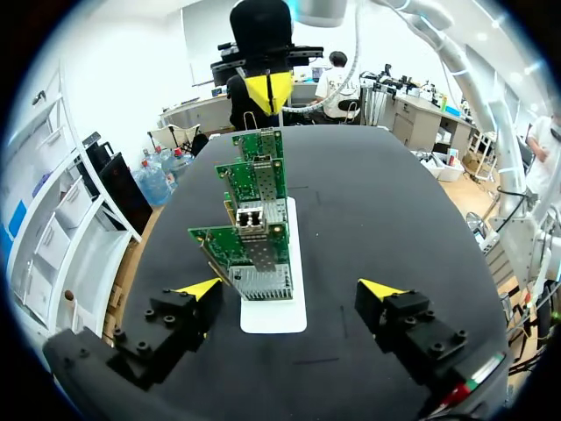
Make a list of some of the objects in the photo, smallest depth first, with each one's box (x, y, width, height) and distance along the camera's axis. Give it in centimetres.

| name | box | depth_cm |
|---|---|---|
| green circuit board | [188, 223, 101, 47] | 12.0 |
| green circuit board | [216, 159, 71, 44] | 17.2 |
| green circuit board | [232, 130, 51, 31] | 21.7 |
| clear plastic water bottle | [171, 147, 22, 35] | 134.4 |
| white desk | [393, 96, 82, 63] | 135.0 |
| clear plastic water bottle | [142, 160, 29, 45] | 136.4 |
| white storage bin | [411, 151, 33, 27] | 144.3 |
| clear plastic water bottle | [160, 149, 17, 40] | 147.0 |

